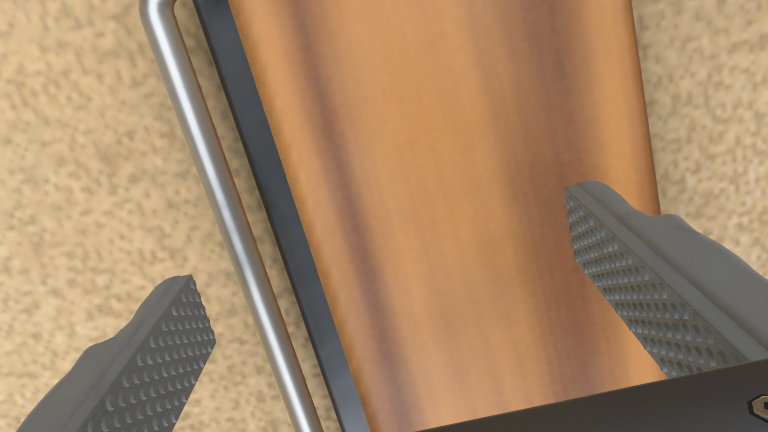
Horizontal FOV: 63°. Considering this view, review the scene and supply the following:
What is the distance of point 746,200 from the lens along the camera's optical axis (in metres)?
0.264

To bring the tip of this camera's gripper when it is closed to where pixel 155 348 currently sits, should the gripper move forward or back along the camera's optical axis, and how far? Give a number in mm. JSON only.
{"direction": "back", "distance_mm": 33}

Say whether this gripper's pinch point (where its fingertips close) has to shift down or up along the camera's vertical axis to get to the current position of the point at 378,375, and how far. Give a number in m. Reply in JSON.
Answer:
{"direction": "down", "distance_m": 0.046}

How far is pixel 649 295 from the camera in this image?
0.407 ft

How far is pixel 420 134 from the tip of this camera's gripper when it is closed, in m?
0.053

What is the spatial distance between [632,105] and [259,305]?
0.476 ft

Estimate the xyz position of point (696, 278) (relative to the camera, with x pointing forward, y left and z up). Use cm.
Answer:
(11.1, -5.6, -1.1)

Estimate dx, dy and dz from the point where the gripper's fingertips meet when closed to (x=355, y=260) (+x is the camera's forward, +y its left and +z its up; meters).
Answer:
(0.039, 0.010, -0.001)

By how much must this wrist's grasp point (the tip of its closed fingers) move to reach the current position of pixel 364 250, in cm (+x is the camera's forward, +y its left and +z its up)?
(3.8, 0.7, 0.3)

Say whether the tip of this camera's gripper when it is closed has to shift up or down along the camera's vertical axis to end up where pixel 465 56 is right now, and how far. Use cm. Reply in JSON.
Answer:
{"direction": "up", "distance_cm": 6.8}

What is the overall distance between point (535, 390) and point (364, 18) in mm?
155

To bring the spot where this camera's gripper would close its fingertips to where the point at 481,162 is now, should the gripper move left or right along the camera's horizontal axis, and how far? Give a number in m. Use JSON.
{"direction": "right", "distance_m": 0.034}

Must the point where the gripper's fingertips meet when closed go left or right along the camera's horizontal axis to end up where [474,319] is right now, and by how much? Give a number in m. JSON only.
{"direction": "right", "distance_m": 0.034}

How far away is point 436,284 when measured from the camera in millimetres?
229

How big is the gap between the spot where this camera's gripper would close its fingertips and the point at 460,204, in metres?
0.049

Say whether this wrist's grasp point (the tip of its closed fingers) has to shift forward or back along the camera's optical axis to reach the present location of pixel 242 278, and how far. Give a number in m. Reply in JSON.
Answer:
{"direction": "forward", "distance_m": 0.021}

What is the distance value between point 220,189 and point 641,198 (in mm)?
148

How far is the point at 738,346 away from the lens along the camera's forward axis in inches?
3.61

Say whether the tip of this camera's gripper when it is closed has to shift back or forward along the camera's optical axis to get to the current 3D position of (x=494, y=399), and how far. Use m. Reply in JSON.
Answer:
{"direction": "forward", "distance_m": 0.061}

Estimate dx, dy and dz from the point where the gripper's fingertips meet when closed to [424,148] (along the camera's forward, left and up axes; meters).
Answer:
(0.029, -0.014, 0.038)
